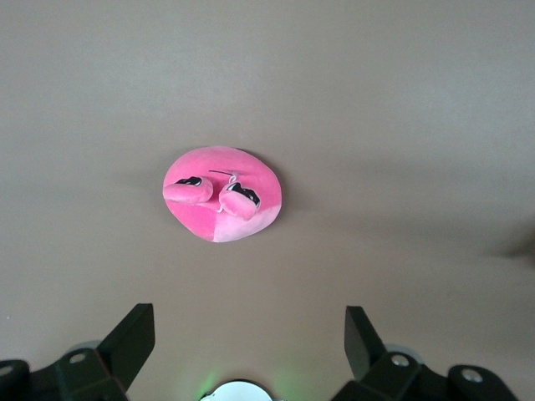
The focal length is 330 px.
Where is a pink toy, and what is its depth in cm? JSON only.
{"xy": [221, 192], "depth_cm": 40.7}
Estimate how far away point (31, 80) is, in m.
0.552
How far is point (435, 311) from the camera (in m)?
0.603
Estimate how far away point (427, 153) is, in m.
0.534
